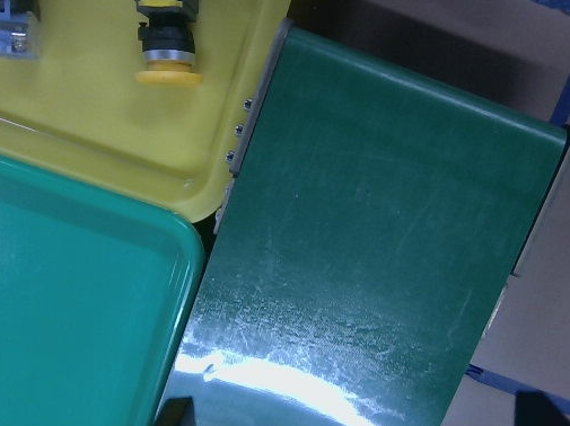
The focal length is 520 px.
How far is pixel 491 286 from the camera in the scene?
268mm

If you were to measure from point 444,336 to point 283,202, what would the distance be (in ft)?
0.37

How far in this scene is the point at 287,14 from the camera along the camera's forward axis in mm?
317

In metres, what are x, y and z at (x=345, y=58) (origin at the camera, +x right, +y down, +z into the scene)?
(0.030, -0.077, 0.258)

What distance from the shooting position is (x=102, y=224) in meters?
0.34

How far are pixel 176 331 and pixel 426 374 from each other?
5.88 inches

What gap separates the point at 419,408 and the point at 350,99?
171 mm

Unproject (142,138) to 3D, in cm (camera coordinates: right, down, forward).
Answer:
(-9.0, -4.7, 33.6)

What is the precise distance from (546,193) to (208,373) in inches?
8.02

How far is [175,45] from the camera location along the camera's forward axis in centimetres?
29.5

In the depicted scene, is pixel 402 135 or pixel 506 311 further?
pixel 506 311

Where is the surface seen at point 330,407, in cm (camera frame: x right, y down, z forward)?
(2.5, 10.8, 28.7)

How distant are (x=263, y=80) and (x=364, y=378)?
0.17 m

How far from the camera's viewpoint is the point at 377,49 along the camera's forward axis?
317 millimetres

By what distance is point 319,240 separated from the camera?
0.894 feet

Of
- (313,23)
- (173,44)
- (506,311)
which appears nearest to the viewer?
(173,44)

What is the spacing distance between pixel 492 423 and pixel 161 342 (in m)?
0.23

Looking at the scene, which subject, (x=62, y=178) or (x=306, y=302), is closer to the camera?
(x=306, y=302)

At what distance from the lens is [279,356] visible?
11.20 inches

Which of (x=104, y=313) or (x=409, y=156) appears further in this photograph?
(x=104, y=313)

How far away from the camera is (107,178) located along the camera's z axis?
318mm

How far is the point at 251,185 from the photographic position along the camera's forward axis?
270 millimetres

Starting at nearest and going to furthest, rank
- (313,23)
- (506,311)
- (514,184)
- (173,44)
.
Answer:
1. (514,184)
2. (173,44)
3. (313,23)
4. (506,311)
